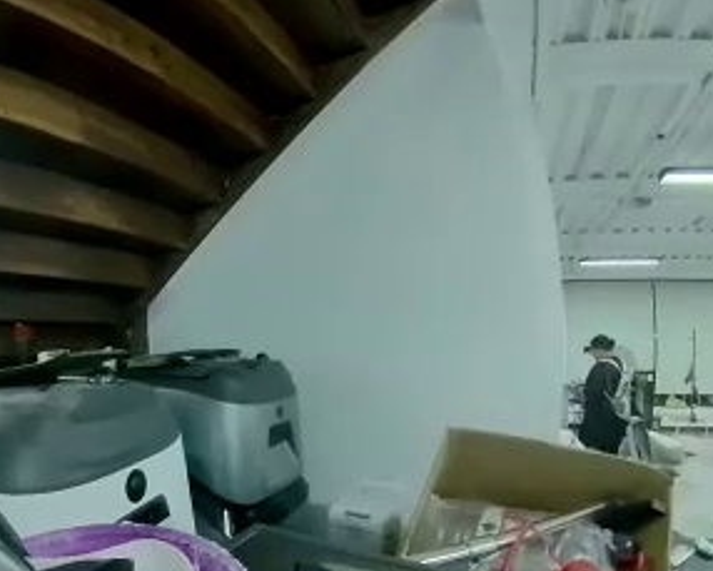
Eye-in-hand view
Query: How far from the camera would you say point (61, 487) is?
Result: 0.32 metres.
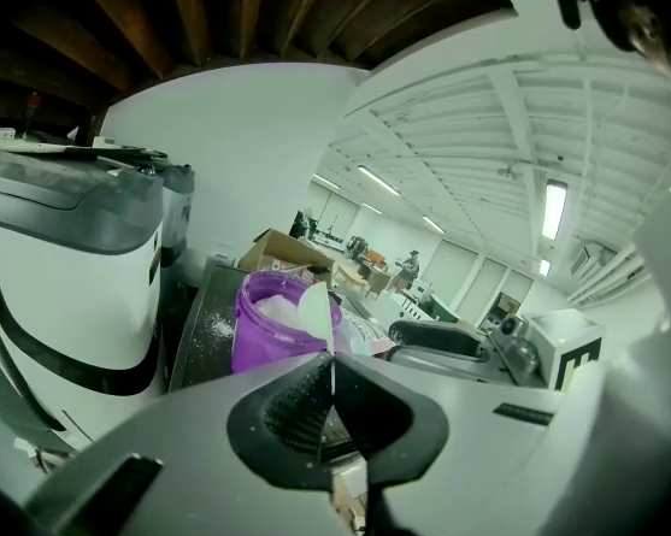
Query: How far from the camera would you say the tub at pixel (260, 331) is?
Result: 0.21 metres.
